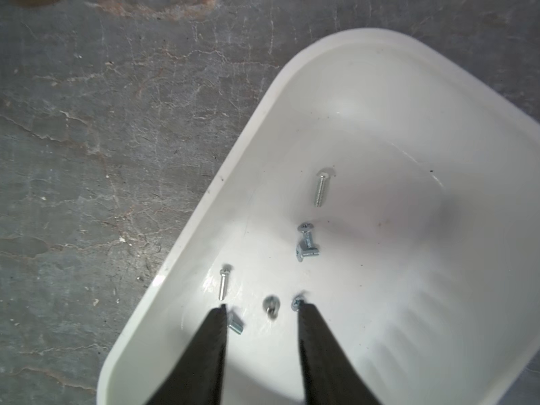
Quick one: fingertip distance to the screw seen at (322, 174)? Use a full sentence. From the end effector fingertips to the screw seen at (322, 174) it is 0.10 metres.
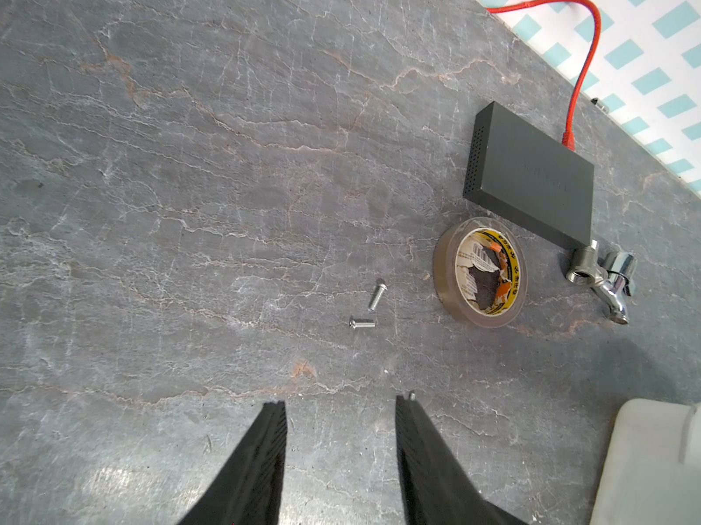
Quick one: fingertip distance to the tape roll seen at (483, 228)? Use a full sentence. From the end effector fingertips to the tape roll it is 0.25 metres.
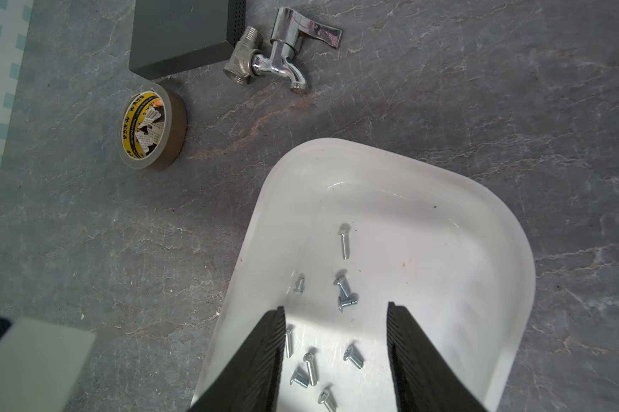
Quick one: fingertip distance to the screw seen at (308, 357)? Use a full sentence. From the end effector fingertips to the screw seen at (308, 357) it is 0.14 metres.
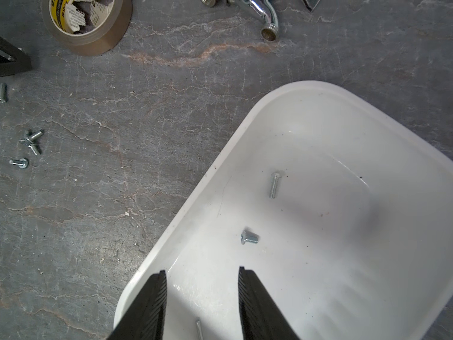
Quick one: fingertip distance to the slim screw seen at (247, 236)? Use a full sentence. From the end effector fingertips to the slim screw seen at (247, 236) it is 0.11 metres.
